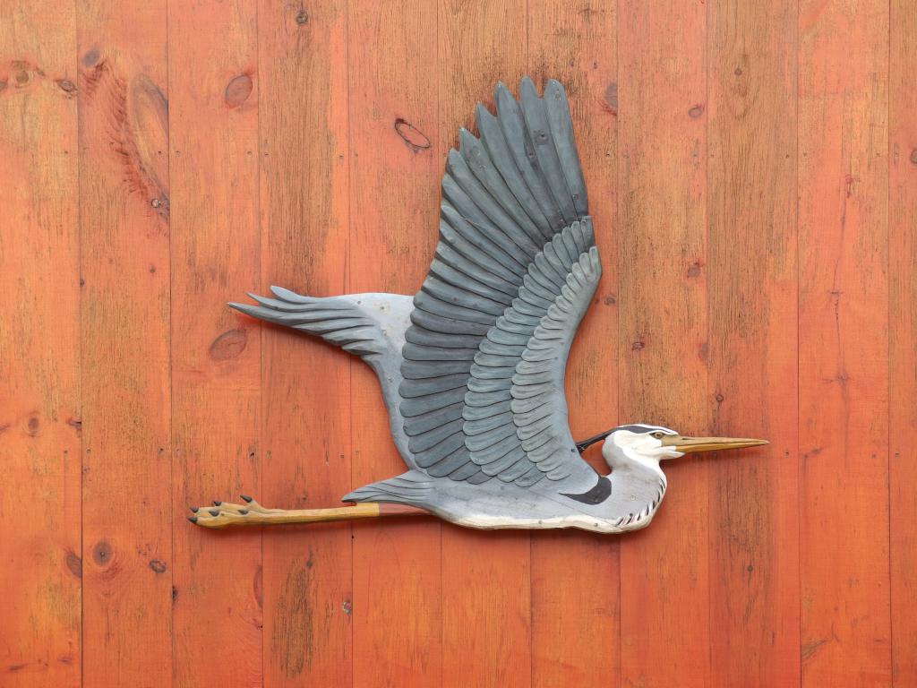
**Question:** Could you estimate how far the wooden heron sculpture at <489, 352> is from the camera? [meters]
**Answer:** 1.82 meters

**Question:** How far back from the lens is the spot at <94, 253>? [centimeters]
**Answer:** 188 centimeters

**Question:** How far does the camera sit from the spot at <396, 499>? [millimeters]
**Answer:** 1817 millimeters

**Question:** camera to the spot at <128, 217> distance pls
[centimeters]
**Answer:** 188 centimeters

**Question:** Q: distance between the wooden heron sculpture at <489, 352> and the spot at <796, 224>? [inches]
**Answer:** 22 inches

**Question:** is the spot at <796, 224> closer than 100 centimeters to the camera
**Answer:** no

